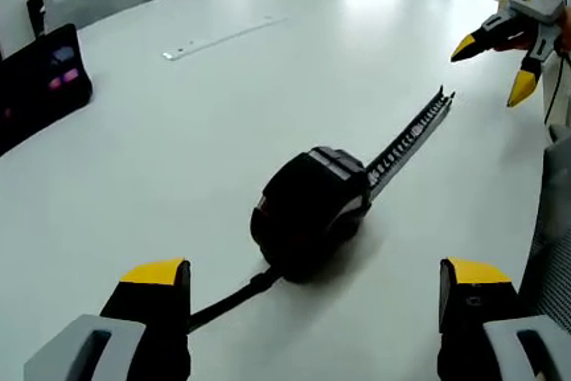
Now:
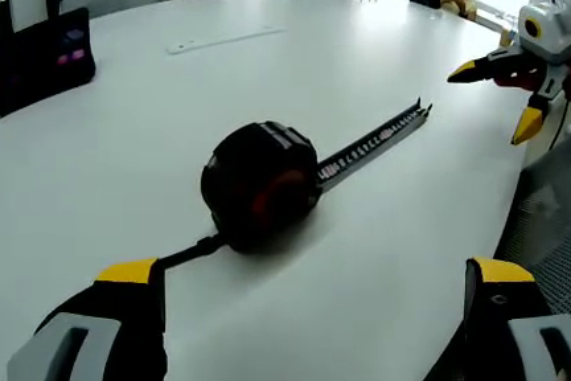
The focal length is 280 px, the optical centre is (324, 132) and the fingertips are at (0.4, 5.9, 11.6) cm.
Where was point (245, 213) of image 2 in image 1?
[301, 248]
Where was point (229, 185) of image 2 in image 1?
[284, 224]
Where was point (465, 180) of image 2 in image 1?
[499, 172]
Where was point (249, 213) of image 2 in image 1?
[305, 247]
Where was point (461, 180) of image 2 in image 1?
[495, 173]
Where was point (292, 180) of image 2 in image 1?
[352, 209]
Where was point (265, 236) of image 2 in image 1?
[321, 264]
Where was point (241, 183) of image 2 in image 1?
[297, 220]
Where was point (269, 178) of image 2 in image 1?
[328, 211]
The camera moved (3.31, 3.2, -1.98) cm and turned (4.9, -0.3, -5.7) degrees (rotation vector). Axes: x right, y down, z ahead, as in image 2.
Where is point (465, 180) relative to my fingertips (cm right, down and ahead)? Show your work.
Same point in image 1: (499, 172)
Lens distortion: too large to triangulate
Estimated depth ≈ 30.6 cm
Right of the camera ≈ 17.2 cm
Down from the camera ≈ 5.8 cm
From the fingertips = (right, down, depth) − fingertips = (17.2, 5.8, 30.6) − (0.4, 5.9, 11.6) = (16.8, -0.1, 19.0) cm
Between the fingers? no
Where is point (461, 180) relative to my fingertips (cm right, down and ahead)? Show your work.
Same point in image 1: (495, 173)
Lens distortion: significant, but it mostly cancels in the depth
Corrected for the turn = (495, 173) rotated by (-4.9, 0.3, 5.7) degrees = (494, 215)
Parallax in y = 215 − 180 = 35 px
Pixels from centre = 215 − 132 = 83 px
Depth = (focal length × move down − pixels from centre × move ahead) ÷ parallax = (280 × 3.2 − 83 × (-1.98)) ÷ 35 = (896 − (-164.34)) ÷ 35 = 1060.34 ÷ 35 = 30.3 cm
Right of the camera ≈ 16.4 cm
Down from the camera ≈ 5.7 cm
From the fingertips = (right, down, depth) − fingertips = (16.4, 5.7, 30.3) − (0.4, 5.9, 11.6) = (16.0, -0.2, 18.7) cm
Between the fingers? no
